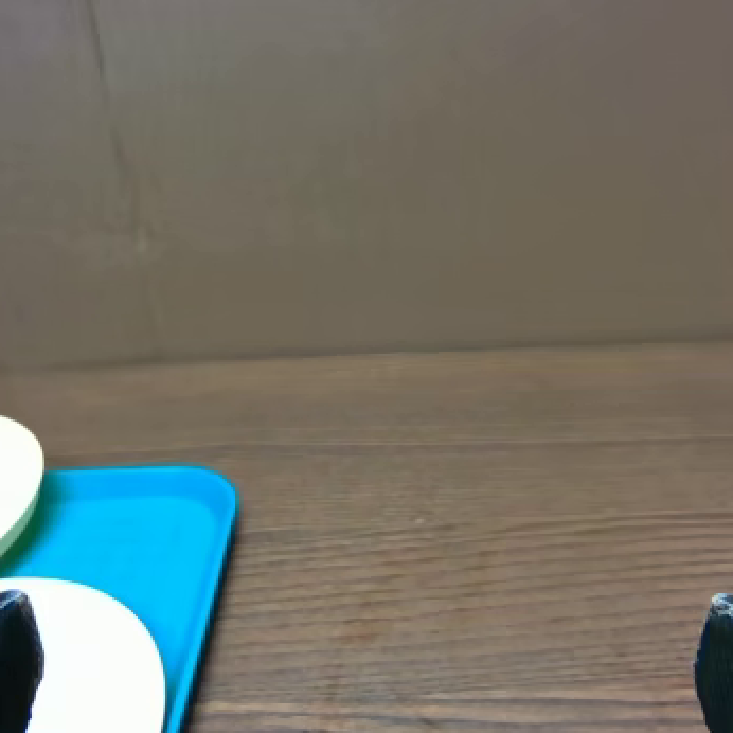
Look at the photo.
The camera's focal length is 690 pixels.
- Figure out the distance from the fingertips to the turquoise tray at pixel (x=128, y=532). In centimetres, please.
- ~34.4 centimetres
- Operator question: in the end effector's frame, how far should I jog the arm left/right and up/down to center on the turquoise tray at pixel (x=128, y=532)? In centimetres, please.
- 14.1 centimetres to the left, 17.9 centimetres down
